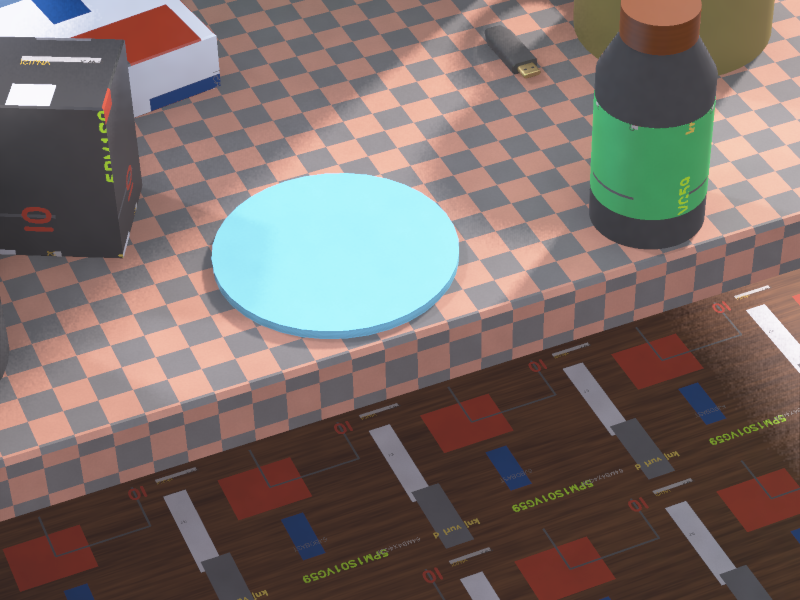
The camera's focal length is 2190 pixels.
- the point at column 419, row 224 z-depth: 87.1 cm
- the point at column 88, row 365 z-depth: 81.8 cm
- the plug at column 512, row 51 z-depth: 95.7 cm
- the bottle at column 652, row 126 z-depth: 82.3 cm
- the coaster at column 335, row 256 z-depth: 85.7 cm
